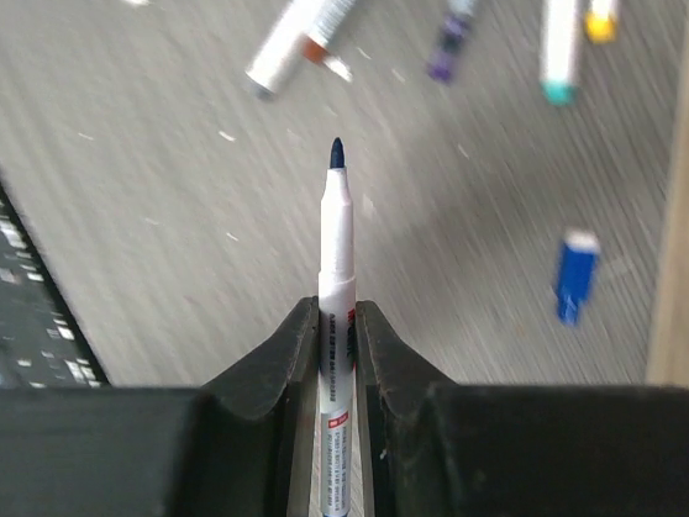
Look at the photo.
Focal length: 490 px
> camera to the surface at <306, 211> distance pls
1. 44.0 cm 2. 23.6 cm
2
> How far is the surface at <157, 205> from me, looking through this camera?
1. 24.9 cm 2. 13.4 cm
1
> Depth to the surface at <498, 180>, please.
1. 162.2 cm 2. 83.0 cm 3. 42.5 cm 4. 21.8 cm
4
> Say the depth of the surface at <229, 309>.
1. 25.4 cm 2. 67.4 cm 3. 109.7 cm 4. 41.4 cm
1
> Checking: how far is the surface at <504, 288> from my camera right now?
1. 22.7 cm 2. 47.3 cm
1
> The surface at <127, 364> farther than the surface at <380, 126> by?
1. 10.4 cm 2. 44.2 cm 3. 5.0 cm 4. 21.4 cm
3
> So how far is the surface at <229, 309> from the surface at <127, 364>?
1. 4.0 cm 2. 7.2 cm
2
